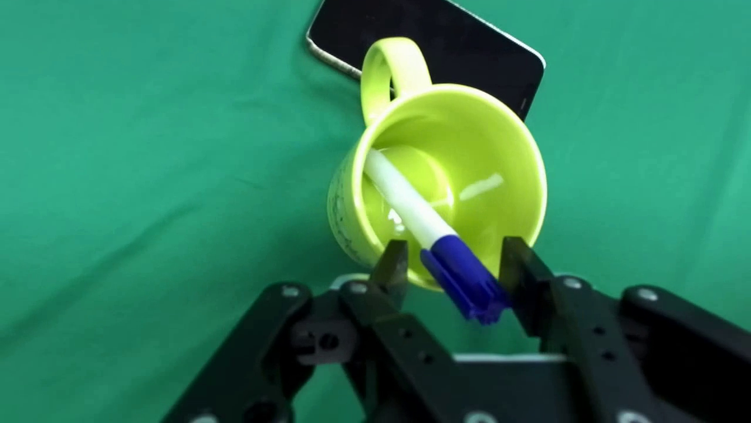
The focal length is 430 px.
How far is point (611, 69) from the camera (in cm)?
30.7
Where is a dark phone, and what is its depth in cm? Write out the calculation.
Position in the image: (469, 53)
Edges: (313, 18), (542, 74)
Size in the image = √((542 − 313)² + (74 − 18)²) = 236 px
Physical size ≈ 15.3 cm
Depth = focal length × physical size ÷ size in the image = 430 × 15.3 ÷ 236 = 27.9 cm
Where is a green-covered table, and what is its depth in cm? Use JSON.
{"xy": [147, 147], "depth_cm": 23.7}
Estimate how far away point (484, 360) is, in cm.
9.7
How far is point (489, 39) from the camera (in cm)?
28.1
